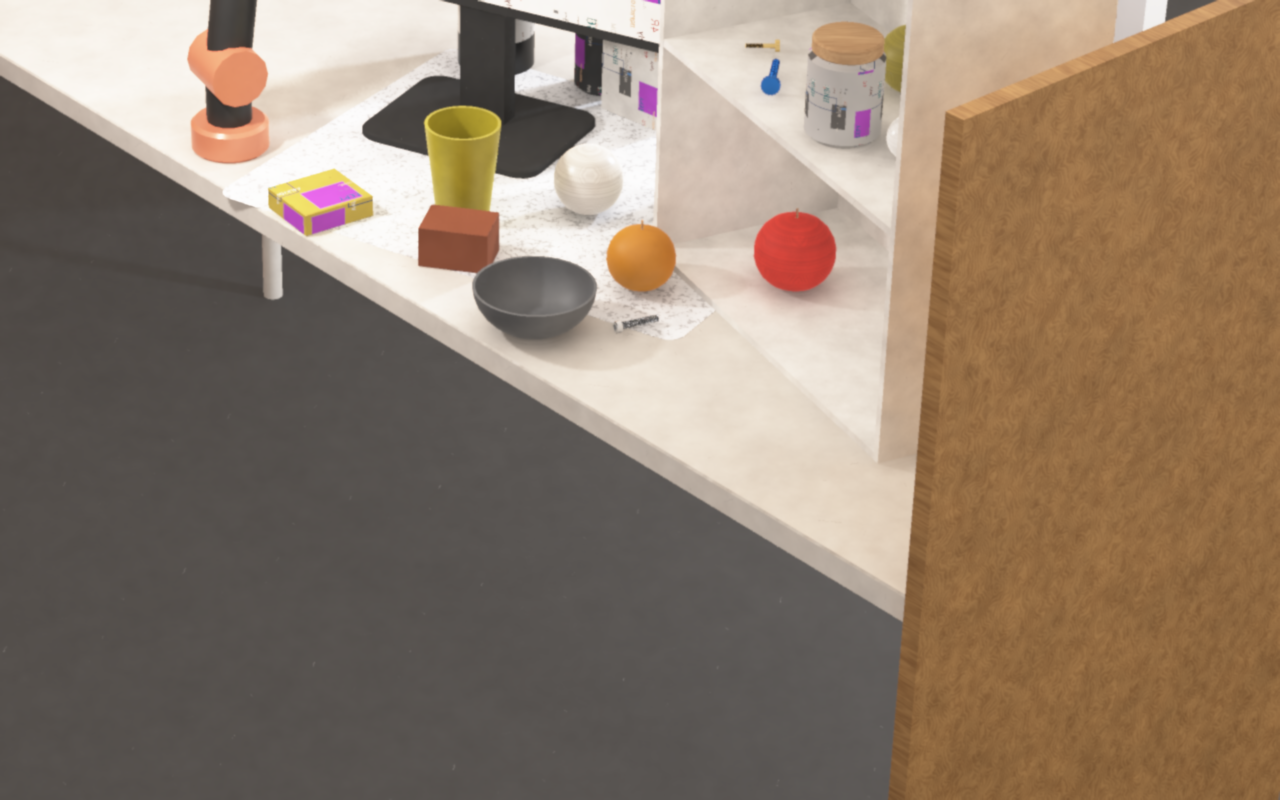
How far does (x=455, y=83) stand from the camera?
377.5 cm

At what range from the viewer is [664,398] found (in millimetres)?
3220

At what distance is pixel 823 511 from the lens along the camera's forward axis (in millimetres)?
3057

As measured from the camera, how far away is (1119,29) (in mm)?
5017

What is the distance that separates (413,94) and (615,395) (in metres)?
0.664

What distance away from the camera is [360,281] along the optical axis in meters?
3.428

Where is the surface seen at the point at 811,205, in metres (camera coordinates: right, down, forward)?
(0.180, -0.204, 3.530)

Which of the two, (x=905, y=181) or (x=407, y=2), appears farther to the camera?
(x=407, y=2)

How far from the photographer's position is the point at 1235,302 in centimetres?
306.8

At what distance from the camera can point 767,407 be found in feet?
10.536

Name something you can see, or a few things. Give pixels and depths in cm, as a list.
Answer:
- monitor (493, 79): 366.6 cm
- bolt (634, 323): 332.5 cm

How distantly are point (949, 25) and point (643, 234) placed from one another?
543 millimetres

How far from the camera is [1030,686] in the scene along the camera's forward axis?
3.094 metres

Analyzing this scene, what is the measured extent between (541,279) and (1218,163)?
0.736 metres

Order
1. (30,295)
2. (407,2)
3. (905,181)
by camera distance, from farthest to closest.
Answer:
(30,295)
(407,2)
(905,181)

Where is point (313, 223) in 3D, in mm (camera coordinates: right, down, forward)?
(-337, -182, 3475)

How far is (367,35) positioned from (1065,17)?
1.158 m

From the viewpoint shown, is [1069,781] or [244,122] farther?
[244,122]
